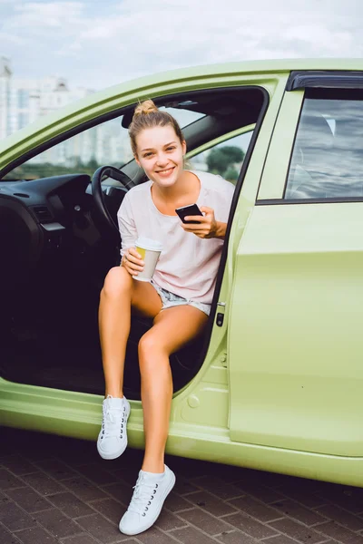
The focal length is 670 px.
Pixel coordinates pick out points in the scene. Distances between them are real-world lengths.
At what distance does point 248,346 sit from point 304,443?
37cm

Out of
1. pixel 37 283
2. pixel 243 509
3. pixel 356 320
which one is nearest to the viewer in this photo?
pixel 356 320

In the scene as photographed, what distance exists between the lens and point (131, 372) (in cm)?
281

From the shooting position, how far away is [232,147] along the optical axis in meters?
4.31

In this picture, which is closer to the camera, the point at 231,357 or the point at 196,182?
the point at 231,357

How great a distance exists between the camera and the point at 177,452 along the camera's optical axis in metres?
2.38

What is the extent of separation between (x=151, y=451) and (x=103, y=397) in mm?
313

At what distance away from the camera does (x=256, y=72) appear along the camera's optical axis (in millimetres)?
2344

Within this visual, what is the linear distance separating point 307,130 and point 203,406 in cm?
100

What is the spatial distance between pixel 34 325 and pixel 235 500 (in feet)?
4.50

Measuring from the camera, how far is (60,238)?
3264 millimetres

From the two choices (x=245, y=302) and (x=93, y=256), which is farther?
(x=93, y=256)

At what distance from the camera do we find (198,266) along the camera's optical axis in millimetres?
2596

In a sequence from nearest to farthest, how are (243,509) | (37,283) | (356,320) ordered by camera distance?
(356,320) → (243,509) → (37,283)

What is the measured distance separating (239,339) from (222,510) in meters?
0.74

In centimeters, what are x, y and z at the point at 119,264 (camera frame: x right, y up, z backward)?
(-29, 4, -319)

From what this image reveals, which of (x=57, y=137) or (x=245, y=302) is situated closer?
(x=245, y=302)

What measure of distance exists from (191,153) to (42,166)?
15.2 metres

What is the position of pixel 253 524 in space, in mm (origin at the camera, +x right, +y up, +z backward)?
(255, -894, -2387)

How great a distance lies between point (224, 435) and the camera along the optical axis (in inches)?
89.8

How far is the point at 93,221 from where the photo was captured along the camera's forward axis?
3328 millimetres

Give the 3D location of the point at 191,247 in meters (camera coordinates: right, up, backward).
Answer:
(0.04, 0.09, -2.58)

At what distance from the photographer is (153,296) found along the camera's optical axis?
266cm
